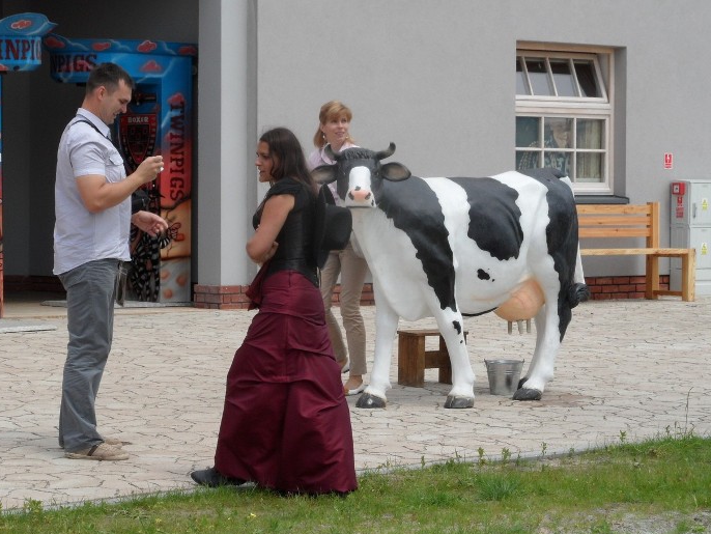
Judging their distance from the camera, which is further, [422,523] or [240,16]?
[240,16]

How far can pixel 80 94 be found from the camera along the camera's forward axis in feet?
63.4

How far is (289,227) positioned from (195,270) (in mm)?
10514

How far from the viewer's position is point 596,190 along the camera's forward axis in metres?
19.5

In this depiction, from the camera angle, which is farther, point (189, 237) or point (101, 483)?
point (189, 237)

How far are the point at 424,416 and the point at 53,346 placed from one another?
4711 millimetres

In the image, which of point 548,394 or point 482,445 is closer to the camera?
point 482,445

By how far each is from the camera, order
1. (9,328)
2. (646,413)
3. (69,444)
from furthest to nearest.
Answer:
1. (9,328)
2. (646,413)
3. (69,444)

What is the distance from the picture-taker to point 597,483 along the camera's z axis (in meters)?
7.21

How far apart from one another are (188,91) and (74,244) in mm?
9485

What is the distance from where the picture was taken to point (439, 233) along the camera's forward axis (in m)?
9.87

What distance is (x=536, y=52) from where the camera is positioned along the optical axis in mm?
19064

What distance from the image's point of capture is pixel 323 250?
7467 mm

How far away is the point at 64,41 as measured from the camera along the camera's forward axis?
1656 centimetres

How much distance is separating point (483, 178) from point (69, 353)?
351 centimetres

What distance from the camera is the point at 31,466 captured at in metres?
7.68

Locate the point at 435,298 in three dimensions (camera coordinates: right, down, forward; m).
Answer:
(0.51, 0.20, 9.89)

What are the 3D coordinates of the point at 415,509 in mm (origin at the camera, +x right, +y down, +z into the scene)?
(256, 1040, 6647)

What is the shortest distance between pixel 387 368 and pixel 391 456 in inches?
73.2

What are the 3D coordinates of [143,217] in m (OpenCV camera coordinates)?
(-1.10, -0.26, 8.03)

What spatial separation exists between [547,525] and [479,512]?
0.33m

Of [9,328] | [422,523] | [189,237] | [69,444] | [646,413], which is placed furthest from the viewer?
[189,237]

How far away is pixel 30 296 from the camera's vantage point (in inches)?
762
